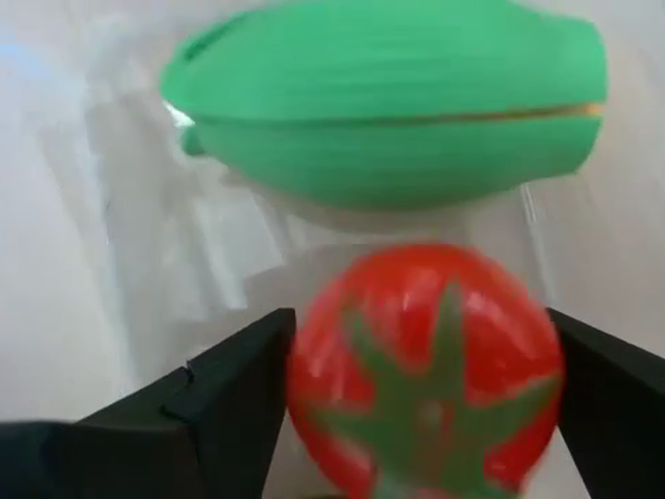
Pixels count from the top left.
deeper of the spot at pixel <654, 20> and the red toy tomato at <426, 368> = the spot at pixel <654, 20>
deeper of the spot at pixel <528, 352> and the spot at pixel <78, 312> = the spot at pixel <78, 312>
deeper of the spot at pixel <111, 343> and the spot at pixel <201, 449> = the spot at pixel <111, 343>
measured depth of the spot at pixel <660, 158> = 4.9 inches
